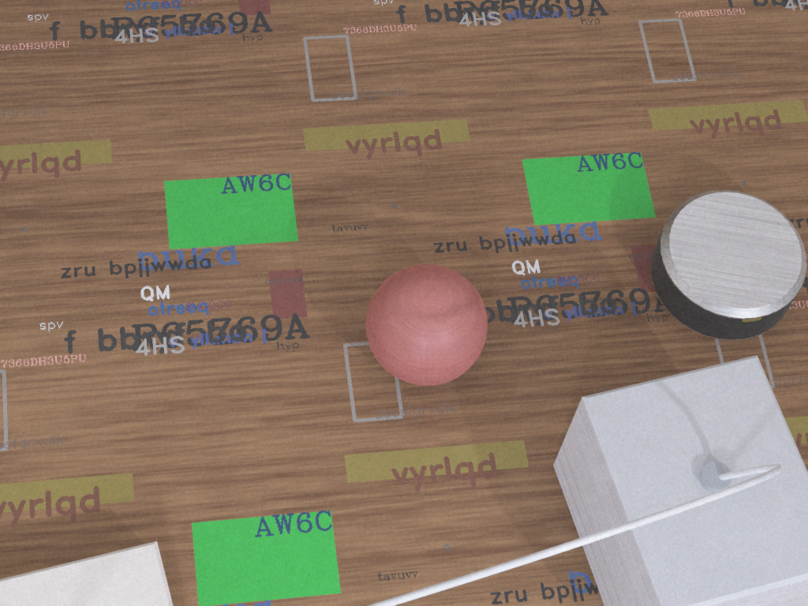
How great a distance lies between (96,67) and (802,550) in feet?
1.663

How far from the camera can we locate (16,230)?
100.9 cm

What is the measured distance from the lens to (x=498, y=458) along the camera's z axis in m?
0.970

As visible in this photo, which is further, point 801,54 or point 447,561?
point 801,54

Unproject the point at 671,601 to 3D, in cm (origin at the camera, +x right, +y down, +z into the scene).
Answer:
(12.7, 14.2, 84.2)

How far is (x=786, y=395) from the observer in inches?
39.58

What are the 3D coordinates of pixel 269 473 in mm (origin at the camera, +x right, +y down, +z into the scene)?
(-73, 92, 953)

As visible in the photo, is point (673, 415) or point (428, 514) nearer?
point (673, 415)

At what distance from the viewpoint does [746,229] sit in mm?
1015

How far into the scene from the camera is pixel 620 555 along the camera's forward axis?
88.7cm

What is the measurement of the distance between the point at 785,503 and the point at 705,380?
0.245 ft

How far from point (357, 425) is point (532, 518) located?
0.108 metres

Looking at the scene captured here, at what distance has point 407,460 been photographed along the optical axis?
3.162 feet

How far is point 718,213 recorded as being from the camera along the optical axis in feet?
3.342

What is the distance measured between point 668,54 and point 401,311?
293mm

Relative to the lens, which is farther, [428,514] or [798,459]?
[428,514]

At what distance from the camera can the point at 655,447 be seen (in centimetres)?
88.1
